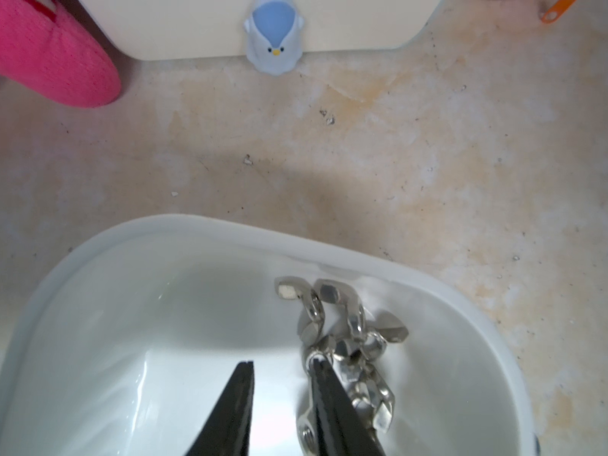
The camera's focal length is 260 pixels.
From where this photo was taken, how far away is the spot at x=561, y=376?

approx. 0.152 m

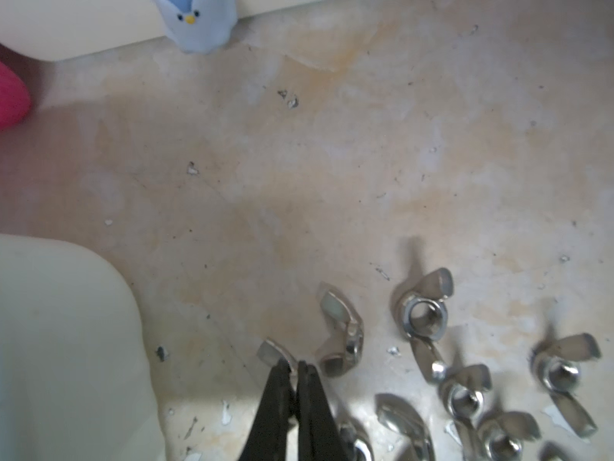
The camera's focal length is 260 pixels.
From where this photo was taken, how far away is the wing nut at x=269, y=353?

approx. 0.113 m

